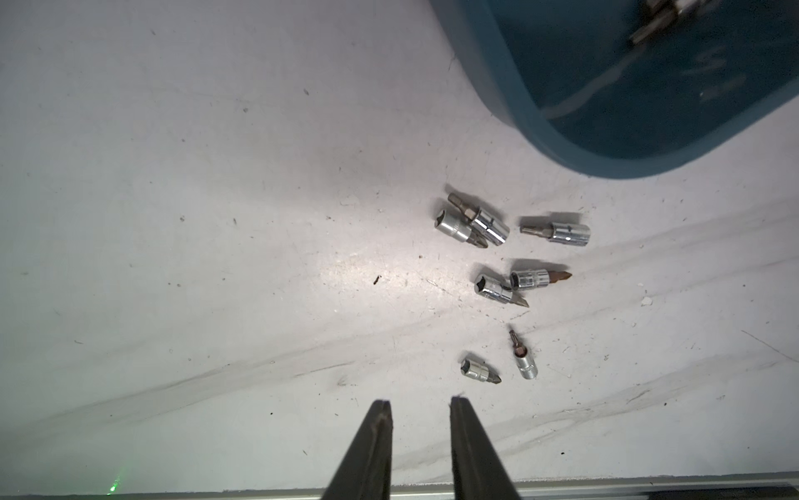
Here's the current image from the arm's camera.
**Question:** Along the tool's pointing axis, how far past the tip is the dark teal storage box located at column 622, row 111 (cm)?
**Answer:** 5.7

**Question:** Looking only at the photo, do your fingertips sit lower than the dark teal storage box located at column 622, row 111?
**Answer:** yes

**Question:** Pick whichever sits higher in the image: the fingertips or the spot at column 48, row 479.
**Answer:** the fingertips

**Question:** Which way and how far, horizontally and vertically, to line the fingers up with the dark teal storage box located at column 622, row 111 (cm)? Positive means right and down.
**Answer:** (8.5, -8.3)

